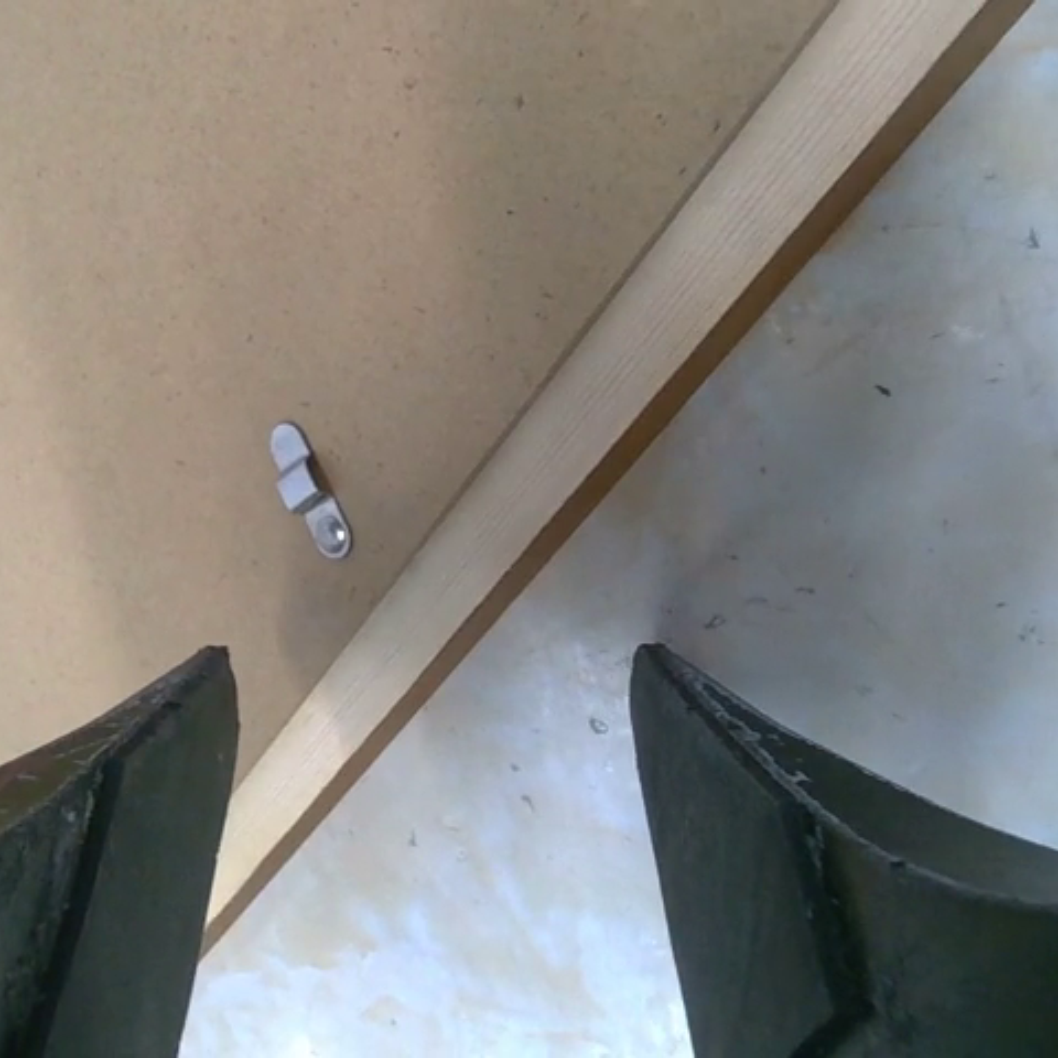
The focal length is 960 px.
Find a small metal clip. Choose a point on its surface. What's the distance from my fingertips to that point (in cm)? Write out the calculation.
Where the fingertips would meet: pixel (438, 667), depth ≈ 14.9 cm
Small metal clip: pixel (309, 501), depth ≈ 17.1 cm
Forward = object depth − fingertip depth = 17.1 − 14.9 = 2.2 cm
Right of the fingertips ≈ -2.4 cm
Down from the fingertips ≈ -2.7 cm
Total distance = √(forward² + right² + down²) = √(2.2² + (-2.4)² + (-2.7)²) = 4.2 cm
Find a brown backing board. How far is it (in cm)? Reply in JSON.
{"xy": [18, 243], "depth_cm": 19.9}
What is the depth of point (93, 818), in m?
0.087
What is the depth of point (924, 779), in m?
0.128
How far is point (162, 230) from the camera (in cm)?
17.6
